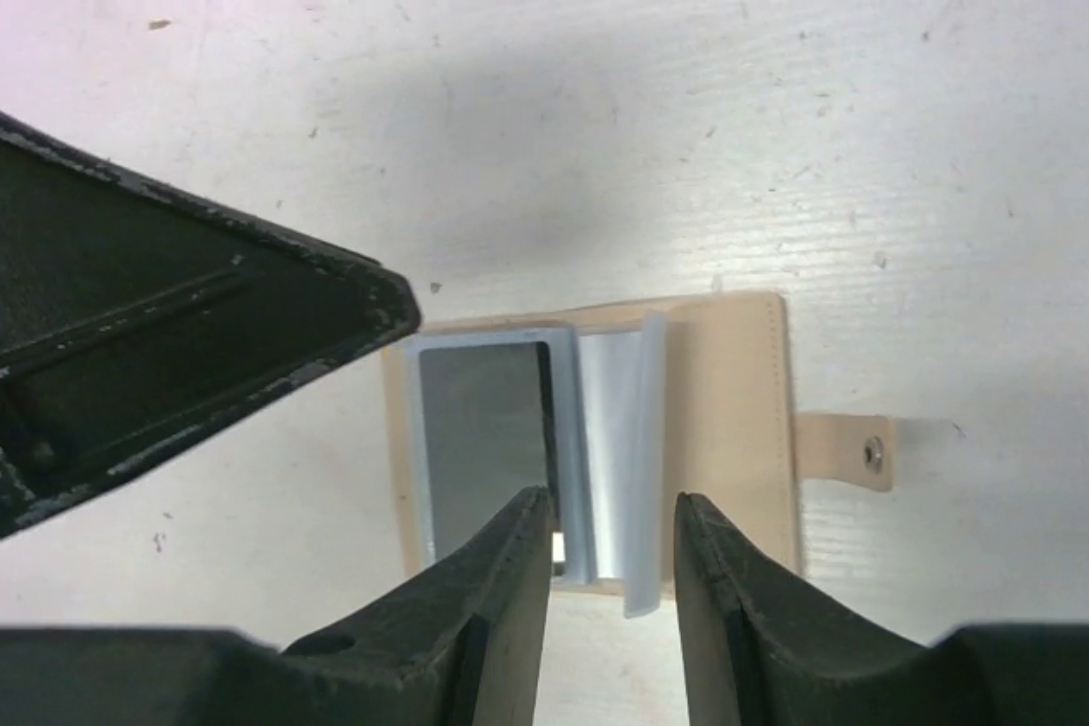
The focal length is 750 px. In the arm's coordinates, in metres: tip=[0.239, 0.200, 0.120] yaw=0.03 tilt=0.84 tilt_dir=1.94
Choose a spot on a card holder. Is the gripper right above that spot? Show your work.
Card holder: at (736, 430)
Going straight down, the gripper lands at: (733, 434)
Gap right in the image ≈ 0.001 m
Gap up in the image ≈ 0.002 m
Image right, in the arm's axes = (cos(yaw), sin(yaw)) = (cos(0.03), sin(0.03)) = (1.000, 0.030)
Image up, in the arm's axes = (-sin(yaw), cos(yaw)) = (-0.030, 1.000)
Move = gap right * image right + gap up * image up = 0.001 * (1.000, 0.030) + 0.002 * (-0.030, 1.000) = (0.001, 0.002) m
Goal = tip + move = (0.239, 0.200) + (0.001, 0.002) = (0.240, 0.202) m
Length of the move = sqrt(0.001^2 + 0.002^2) = 0.002 m
Lined up (within 0.02 m)? 0.002 < 0.02, so yes
